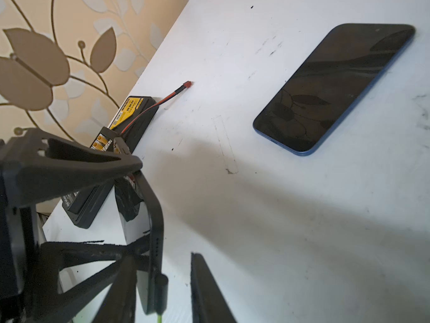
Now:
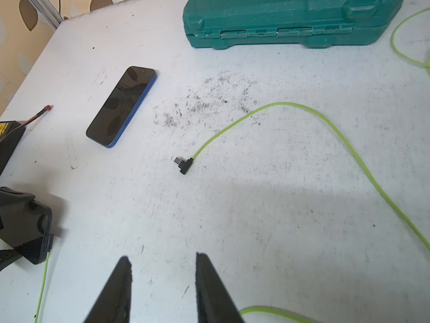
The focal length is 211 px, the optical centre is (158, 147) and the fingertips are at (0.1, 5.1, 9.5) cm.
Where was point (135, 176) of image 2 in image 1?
[377, 223]
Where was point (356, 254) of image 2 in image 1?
out of view
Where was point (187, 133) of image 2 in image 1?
out of view
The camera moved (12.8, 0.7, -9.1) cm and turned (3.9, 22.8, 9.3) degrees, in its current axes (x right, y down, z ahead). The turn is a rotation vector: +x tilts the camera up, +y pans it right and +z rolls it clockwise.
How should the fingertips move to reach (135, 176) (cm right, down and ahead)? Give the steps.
Match in image 1: (377, 223)
Lens distortion: small
With the camera's turn undone = (377, 223) rotated by (-3.9, -22.8, -9.3) degrees = (258, 196)
Disparity in x = 258 - 135 = 123 px
Pixels from centre = 258 - 158 = 100 px
Depth = (focal length * move right - pixels from centre * move ahead) / disparity = (211 * 12.8 - 100 * (-9.1)) / 123 = (2700.8 - (-910)) / 123 = 3610.8 / 123 = 29.4 cm
Right of the camera ≈ -3.2 cm
Down from the camera ≈ 3.7 cm
Offset = (right, down, depth) - fingertips = (-3.2, 3.7, 29.4) - (0.1, 5.1, 9.5) = (-3.3, -1.4, 19.9) cm
Would the fingertips close on that exact spot? no
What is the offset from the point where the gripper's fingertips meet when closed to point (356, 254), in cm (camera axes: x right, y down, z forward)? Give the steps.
Match in image 1: out of view, so can't triangulate
Depth by eye ≈ 16.7 cm
Right of the camera ≈ 15.7 cm
Down from the camera ≈ 7.9 cm
Offset = (right, down, depth) - fingertips = (15.7, 7.9, 16.7) - (0.1, 5.1, 9.5) = (15.6, 2.8, 7.2) cm
Would the fingertips close on that exact spot? no
